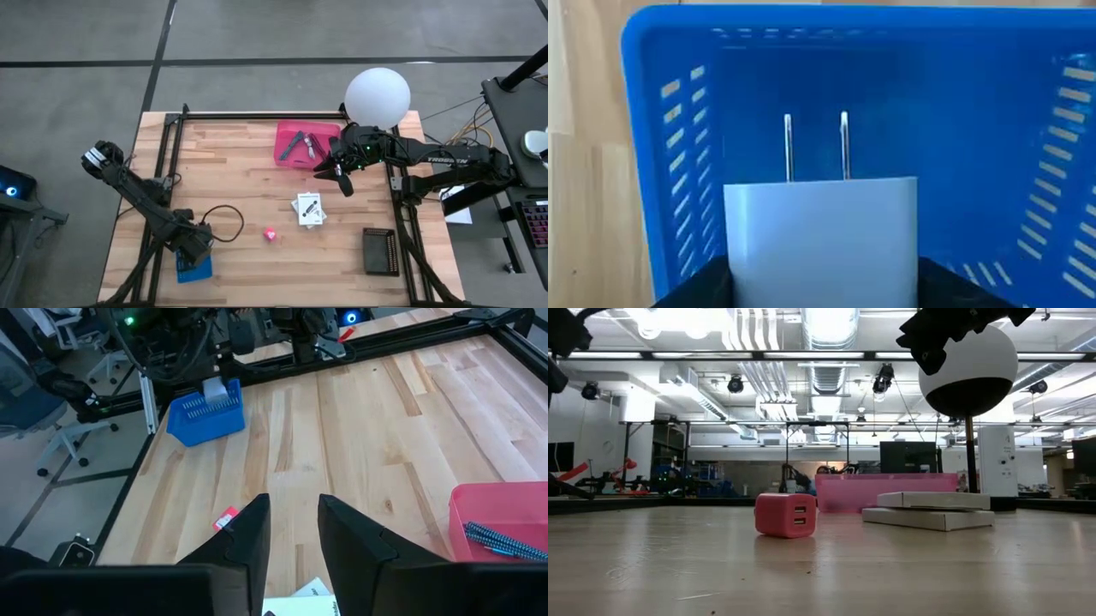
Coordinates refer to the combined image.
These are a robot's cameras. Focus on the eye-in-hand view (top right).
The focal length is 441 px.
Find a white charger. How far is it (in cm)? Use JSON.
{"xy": [821, 277], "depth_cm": 9.2}
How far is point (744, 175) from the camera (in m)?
0.184
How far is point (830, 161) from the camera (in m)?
0.184
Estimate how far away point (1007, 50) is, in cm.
16.7
